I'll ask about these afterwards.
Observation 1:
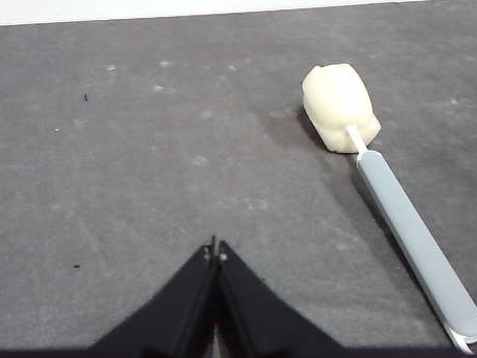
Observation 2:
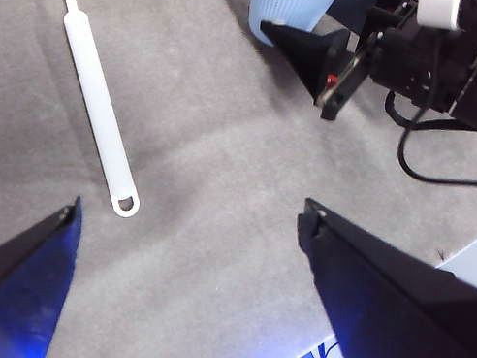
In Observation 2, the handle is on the left.
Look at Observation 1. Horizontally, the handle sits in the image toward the right.
